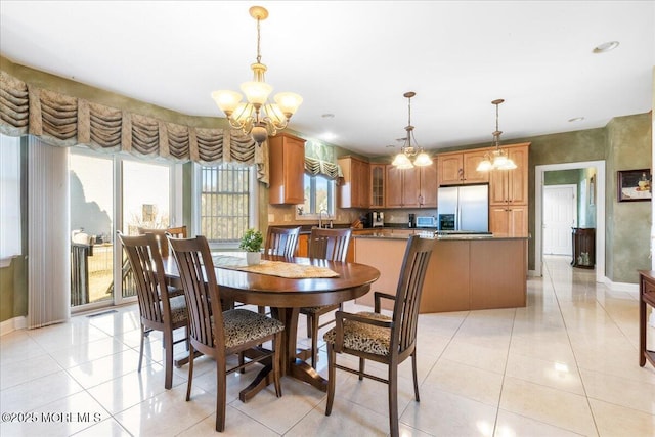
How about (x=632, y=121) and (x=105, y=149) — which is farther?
(x=632, y=121)

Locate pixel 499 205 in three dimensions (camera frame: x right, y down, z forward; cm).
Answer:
(309, -24, 536)

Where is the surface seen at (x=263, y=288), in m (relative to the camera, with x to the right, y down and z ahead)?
(-0.34, 0.38, 1.61)

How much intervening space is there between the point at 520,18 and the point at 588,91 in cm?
210

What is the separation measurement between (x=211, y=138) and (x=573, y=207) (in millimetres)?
8926

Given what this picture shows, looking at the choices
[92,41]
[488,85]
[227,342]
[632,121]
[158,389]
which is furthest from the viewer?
[632,121]

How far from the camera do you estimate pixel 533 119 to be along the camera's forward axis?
450 cm

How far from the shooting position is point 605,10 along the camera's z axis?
2.14 metres

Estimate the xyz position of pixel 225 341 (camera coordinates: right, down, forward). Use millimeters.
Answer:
(-559, 674, 1639)

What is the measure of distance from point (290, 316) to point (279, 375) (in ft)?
1.29

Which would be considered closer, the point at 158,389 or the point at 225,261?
the point at 158,389

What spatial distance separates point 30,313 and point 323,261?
304 cm

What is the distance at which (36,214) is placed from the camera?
9.87ft

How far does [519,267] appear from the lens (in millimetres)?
3645

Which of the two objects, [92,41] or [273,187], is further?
[273,187]

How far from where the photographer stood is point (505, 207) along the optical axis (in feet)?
17.4

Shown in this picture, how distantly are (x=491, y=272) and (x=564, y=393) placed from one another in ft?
6.01

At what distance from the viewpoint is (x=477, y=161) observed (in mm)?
5547

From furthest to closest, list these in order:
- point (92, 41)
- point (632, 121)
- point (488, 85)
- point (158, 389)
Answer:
point (632, 121), point (488, 85), point (92, 41), point (158, 389)

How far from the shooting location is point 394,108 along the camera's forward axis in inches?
160

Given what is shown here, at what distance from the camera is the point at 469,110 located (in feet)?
13.4

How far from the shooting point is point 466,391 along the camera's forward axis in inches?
75.9

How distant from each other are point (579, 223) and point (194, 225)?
8935 mm
